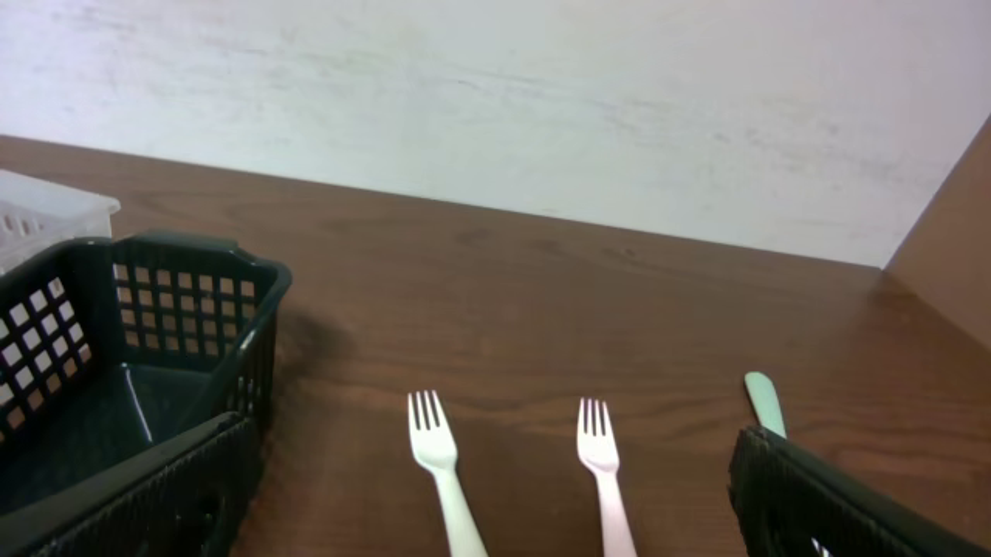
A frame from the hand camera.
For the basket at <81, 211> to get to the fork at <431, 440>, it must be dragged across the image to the right.
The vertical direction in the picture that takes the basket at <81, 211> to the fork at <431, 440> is down.
